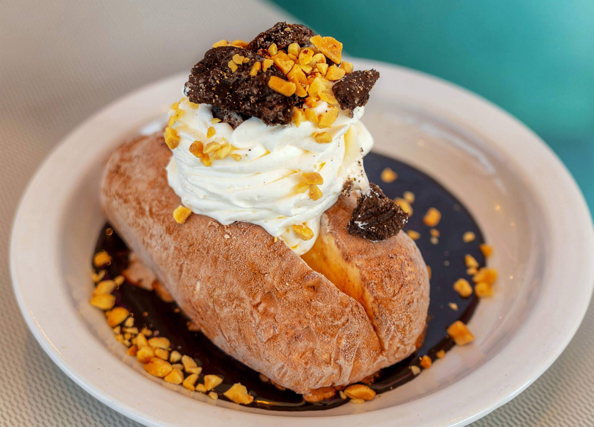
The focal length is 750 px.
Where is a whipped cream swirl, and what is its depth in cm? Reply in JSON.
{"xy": [266, 169], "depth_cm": 26.7}
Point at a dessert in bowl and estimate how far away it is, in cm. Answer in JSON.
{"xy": [272, 230], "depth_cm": 27.3}
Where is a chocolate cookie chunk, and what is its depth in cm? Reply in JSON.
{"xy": [239, 86], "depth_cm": 25.4}
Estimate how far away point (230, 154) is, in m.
0.264
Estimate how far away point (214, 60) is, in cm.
25.9
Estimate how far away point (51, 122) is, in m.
0.400
